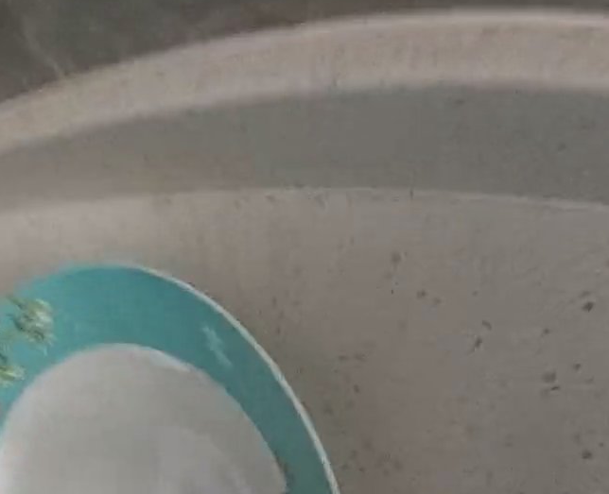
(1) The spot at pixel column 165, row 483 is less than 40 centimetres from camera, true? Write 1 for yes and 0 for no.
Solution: 1
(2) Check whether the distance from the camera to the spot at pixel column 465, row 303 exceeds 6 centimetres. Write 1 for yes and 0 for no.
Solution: 1
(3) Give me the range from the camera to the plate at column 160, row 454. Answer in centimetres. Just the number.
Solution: 18.0
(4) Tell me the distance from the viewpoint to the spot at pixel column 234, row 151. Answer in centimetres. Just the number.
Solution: 16.4
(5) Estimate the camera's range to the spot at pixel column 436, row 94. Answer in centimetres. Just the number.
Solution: 12.4
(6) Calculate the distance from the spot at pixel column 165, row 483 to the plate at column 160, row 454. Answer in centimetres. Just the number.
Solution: 1.0
